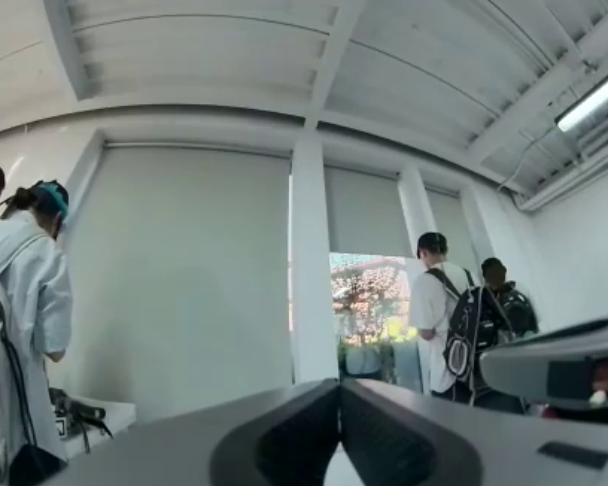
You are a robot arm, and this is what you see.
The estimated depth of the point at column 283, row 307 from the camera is 4.1 ft.
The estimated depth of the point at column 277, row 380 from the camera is 3.5 ft.
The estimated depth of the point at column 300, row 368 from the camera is 3.3 ft.
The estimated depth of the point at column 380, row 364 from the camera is 4.4 ft.
